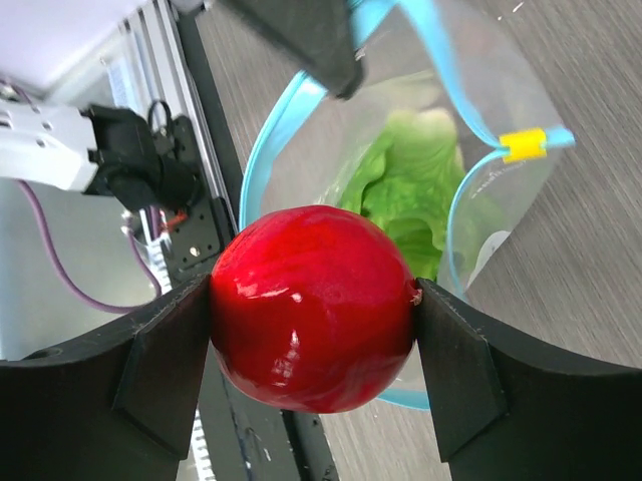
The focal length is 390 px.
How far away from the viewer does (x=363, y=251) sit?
0.410 ft

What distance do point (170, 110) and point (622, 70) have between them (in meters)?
0.507

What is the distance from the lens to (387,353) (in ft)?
0.396

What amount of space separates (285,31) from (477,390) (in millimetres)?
128

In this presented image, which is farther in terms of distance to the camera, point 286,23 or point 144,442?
point 286,23

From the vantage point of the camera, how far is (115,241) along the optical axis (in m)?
0.547

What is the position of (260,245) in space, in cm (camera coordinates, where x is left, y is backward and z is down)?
(2.0, -12.5, 0.2)

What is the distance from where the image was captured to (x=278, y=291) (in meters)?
0.114

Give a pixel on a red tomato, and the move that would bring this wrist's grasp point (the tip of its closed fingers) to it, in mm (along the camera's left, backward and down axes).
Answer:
[314, 308], offset (0, 37, 1)

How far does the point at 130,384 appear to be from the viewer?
0.259ft

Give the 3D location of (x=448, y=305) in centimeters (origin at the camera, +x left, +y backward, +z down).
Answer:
(-3.6, -11.0, 1.8)

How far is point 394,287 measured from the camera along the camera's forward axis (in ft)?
0.409

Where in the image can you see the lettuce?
(407, 180)

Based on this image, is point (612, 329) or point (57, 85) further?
point (57, 85)

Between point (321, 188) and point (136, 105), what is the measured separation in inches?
13.02

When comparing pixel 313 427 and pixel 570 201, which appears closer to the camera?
pixel 570 201

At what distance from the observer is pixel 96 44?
0.609 m

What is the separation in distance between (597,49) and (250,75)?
36.4cm

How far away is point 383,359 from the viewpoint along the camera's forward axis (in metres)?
0.120
